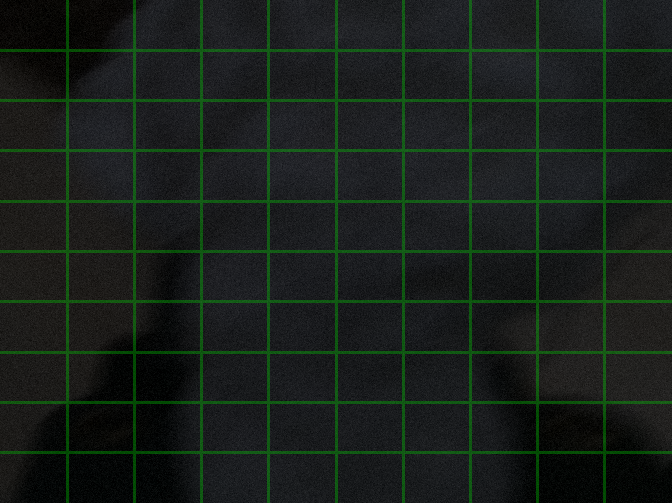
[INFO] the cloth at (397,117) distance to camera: 7 cm
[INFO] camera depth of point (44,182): 16 cm
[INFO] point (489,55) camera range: 7 cm
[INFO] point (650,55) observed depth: 7 cm
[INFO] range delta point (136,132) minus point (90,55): -7 cm
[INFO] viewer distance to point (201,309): 7 cm
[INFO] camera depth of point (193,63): 8 cm
